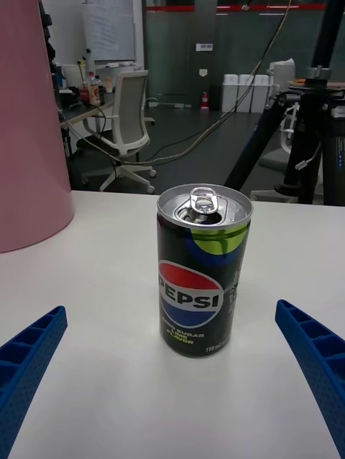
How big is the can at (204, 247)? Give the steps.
Real size ≈ 11.2 cm
Opposite edges: (204, 183), (204, 356)
Apparent size = 356 - 183 = 173 px
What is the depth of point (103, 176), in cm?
273.0
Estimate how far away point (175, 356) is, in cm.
18.8
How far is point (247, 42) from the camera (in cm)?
557.3
